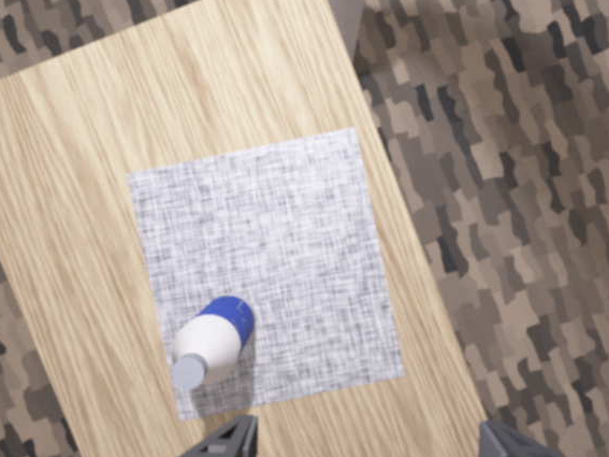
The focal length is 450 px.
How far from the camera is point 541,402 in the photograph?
53.65 inches

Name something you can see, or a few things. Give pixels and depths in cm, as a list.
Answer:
- bottle (213,341): 47.0 cm

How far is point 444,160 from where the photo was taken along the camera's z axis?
52.08 inches

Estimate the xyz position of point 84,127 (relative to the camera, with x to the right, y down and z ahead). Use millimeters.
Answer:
(-290, -134, 613)

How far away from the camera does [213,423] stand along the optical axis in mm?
634

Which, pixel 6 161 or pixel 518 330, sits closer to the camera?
pixel 6 161

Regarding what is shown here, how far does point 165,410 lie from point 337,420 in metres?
0.23

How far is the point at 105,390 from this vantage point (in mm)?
639

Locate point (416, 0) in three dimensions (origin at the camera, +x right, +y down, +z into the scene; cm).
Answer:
(32.8, -66.9, 129.2)

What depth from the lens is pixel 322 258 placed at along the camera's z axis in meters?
0.61

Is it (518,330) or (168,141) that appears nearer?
(168,141)

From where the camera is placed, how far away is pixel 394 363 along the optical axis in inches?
24.18

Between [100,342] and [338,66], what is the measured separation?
48.8 centimetres

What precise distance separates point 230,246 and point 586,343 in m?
1.24

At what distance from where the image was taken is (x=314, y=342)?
2.026 ft

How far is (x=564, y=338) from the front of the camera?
4.410ft

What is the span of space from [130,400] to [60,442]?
103.9cm
